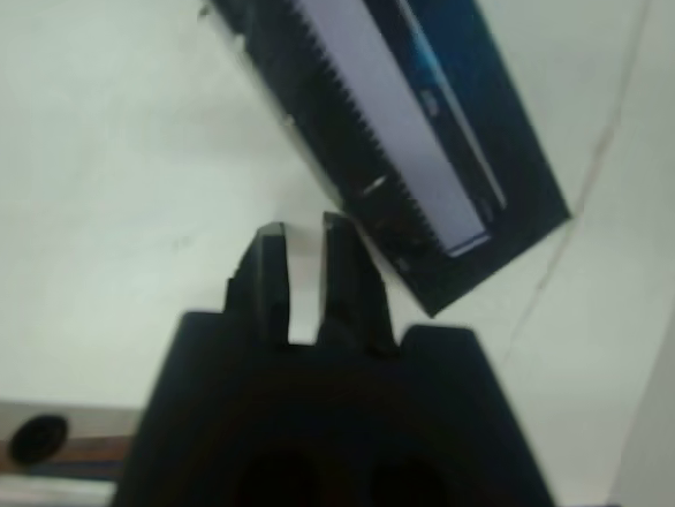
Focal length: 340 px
Work out how far the surface at column 113, row 251 is from the camera's viewpoint. I need it in cm. Digits only.
11.4
Which has the lower depth value, the surface at column 418, row 148 or the surface at column 207, row 452?
surface at column 207, row 452
How far is the surface at column 418, row 148 away from the surface at column 207, row 452? I need it in cm. Digits only.
11.1
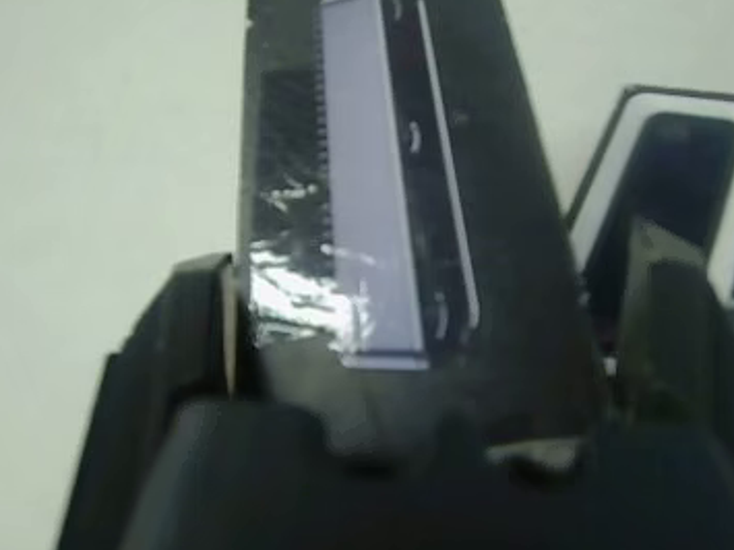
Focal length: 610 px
Work out how far the surface at column 617, row 154 is from the camera's viewpoint. I need it in cm. Digits only.
18.6
Which has the lower depth value, the surface at column 230, row 203 or the surface at column 544, row 323?
surface at column 544, row 323
How far is the surface at column 617, row 154 away from the surface at column 641, row 127? I need it in cm. Digits only.
1.3
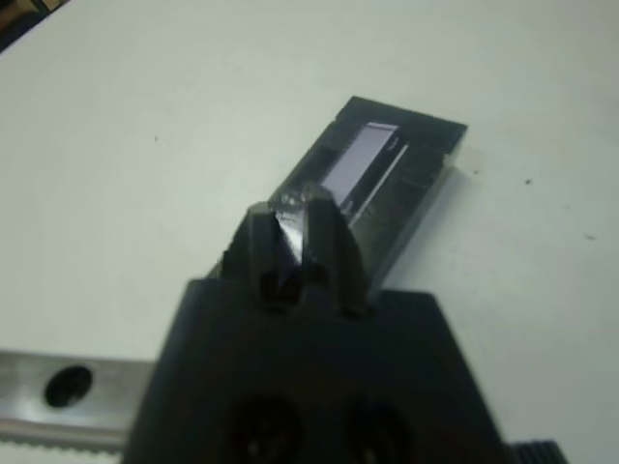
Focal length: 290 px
Work out how far the surface at column 46, row 208 is from the camera's viewpoint. I need it in cm. Digits only.
15.8
Which has the lower depth value, the surface at column 414, row 285 or the surface at column 181, row 269?
surface at column 414, row 285
How far is the surface at column 414, row 285 away from the surface at column 181, row 269? I need it in cm. Digits only.
9.6
